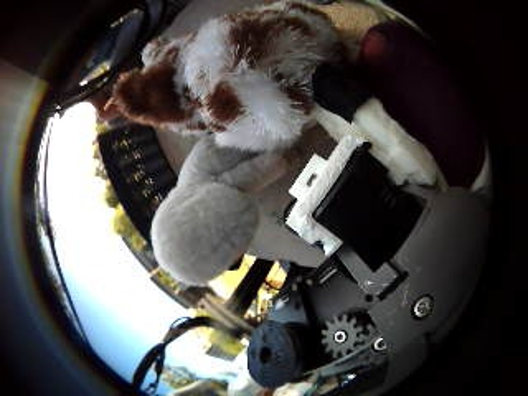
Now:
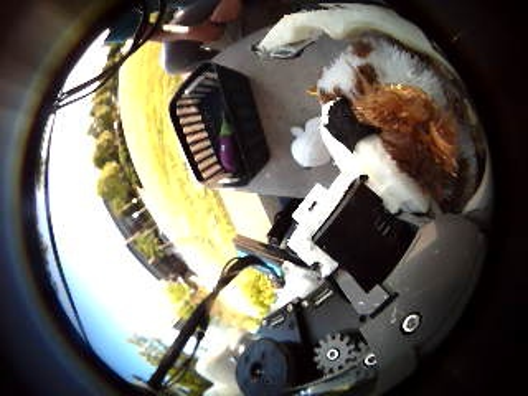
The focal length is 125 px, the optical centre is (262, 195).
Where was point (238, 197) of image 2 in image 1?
hidden
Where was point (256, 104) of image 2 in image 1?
[165, 152]
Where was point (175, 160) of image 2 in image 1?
hidden
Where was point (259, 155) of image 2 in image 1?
hidden
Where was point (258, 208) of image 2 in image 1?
hidden
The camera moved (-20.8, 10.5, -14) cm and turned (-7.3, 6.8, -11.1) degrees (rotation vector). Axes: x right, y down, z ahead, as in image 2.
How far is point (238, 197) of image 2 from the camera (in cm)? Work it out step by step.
In image 1: hidden, so can't triangulate
Estimated depth: about 152.0 cm
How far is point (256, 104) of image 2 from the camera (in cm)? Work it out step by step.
In image 1: (165, 152)
Lens distortion: too large to triangulate
Estimated depth: about 33.1 cm
